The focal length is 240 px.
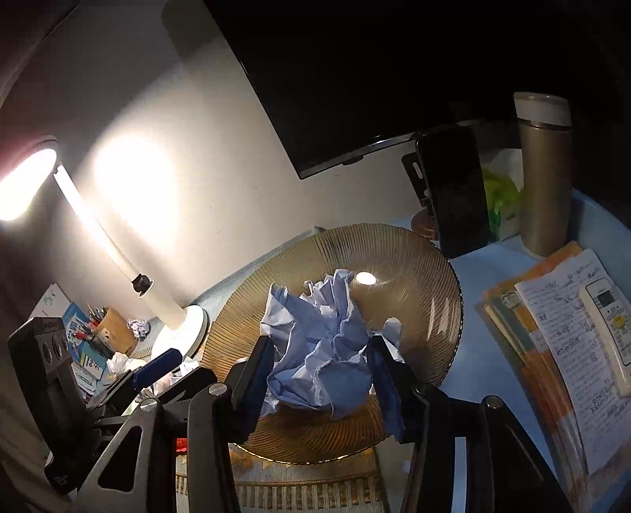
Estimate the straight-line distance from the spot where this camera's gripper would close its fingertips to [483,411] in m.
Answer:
0.09

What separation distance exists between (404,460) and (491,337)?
0.15 m

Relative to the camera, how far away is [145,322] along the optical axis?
0.52 metres

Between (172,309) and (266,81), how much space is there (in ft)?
1.39

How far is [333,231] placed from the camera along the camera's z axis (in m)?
0.32

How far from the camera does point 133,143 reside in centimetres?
27.6

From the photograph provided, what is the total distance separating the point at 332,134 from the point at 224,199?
0.22 m

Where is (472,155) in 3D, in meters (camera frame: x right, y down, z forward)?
(0.184, -0.148, 0.219)

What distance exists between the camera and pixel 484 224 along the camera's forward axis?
0.26 m

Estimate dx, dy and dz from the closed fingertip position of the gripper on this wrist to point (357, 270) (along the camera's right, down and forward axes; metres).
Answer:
(0.049, -0.048, 0.174)

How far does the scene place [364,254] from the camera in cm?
29.6

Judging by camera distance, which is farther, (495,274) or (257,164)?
(257,164)

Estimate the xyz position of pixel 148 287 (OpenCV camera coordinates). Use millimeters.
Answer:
(-322, 14, 382)

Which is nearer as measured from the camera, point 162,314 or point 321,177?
point 321,177

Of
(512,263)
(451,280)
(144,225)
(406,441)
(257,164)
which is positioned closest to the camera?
(406,441)

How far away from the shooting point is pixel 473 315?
0.735ft

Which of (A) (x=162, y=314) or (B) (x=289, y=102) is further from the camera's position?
(A) (x=162, y=314)

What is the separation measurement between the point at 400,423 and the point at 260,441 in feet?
0.49

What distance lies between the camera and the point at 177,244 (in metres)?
0.41

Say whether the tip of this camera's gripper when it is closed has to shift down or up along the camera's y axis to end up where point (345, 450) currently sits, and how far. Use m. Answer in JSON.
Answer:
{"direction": "down", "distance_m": 0.073}

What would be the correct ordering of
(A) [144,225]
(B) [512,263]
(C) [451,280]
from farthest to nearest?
1. (A) [144,225]
2. (B) [512,263]
3. (C) [451,280]

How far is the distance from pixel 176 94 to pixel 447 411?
45.5 cm

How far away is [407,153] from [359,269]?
8.36 inches

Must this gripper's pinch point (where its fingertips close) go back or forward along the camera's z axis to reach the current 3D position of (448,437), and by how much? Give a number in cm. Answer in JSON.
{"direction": "back", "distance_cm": 8.0}

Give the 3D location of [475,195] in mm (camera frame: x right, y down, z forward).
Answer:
(197, -106, 245)

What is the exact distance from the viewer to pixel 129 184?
320 mm

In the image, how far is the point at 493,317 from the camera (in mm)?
196
